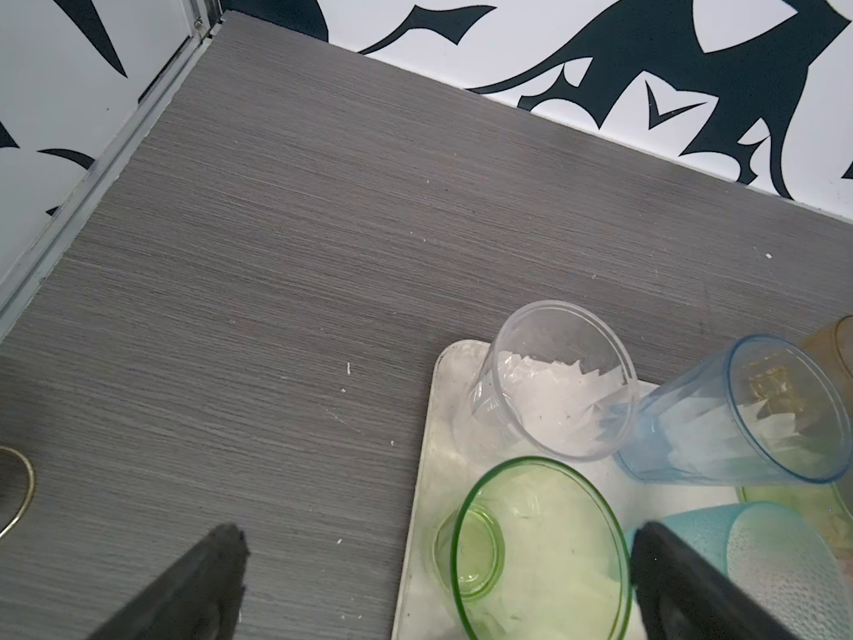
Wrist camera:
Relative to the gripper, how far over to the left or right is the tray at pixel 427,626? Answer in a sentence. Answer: Compared with the fingertips, the tray at pixel 427,626 sits off to the side by 0.3 centimeters left.
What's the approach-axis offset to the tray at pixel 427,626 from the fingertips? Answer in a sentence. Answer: The remaining forward travel before the fingers are even with the tray at pixel 427,626 is 9.1 centimeters.
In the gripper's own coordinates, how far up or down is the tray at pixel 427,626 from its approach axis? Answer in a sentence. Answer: Looking through the wrist camera, the vertical separation between the gripper's forward line and the tray at pixel 427,626 is 20.3 centimeters down.
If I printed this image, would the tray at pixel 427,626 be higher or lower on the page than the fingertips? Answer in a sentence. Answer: The tray at pixel 427,626 is lower in the image.
